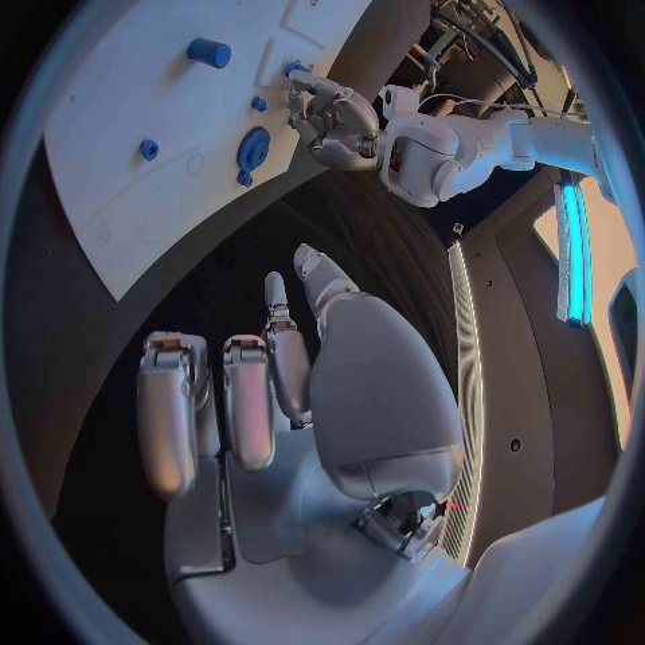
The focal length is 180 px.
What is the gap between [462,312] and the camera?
156.5 centimetres

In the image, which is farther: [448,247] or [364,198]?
[448,247]

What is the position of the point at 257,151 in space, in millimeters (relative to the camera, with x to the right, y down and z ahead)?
(-87, -199, 212)

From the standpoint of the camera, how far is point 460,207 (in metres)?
1.95

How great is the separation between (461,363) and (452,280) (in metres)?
1.00

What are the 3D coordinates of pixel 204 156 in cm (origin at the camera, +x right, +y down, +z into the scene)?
(-13.5, -16.0, 16.0)

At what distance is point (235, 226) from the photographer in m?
0.36

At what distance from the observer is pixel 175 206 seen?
0.17 meters

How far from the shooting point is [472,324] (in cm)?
143.3

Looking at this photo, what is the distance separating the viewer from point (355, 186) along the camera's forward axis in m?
1.18

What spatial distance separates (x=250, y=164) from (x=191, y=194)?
9.7 centimetres

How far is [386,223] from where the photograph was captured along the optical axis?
126.7 cm

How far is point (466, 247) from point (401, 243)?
5.357ft

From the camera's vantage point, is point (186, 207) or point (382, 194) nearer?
point (186, 207)

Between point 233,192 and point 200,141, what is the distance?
122 millimetres

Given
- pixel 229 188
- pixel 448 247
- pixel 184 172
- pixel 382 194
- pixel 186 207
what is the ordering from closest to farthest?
pixel 184 172 < pixel 186 207 < pixel 229 188 < pixel 382 194 < pixel 448 247

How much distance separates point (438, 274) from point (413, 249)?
1.621ft

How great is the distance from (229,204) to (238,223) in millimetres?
77

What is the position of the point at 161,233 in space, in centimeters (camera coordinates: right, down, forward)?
(-19.6, -9.0, 16.9)

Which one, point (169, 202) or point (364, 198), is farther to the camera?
point (364, 198)

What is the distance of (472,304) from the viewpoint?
1.55 metres

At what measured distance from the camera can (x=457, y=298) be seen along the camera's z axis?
1694 mm

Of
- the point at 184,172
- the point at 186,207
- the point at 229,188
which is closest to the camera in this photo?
the point at 184,172
